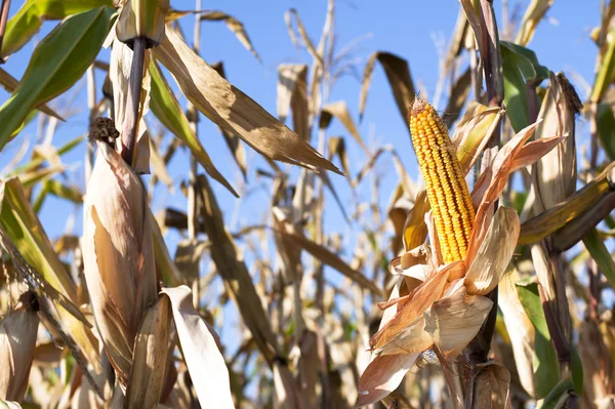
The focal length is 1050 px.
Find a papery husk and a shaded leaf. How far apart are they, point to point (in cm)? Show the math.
Papery husk: at (118, 255), depth ≈ 96.0 cm
Shaded leaf: at (234, 108), depth ≈ 105.0 cm
Difference across the image ≈ 17.4 cm
Depth difference = 105.0 - 96.0 = 9.0 cm
Distance = √(difference across the image² + depth difference²) = √(17.4² + 9.0²) = 19.6 cm
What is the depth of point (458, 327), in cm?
99.0
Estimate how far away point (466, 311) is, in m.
0.99
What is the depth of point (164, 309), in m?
0.97
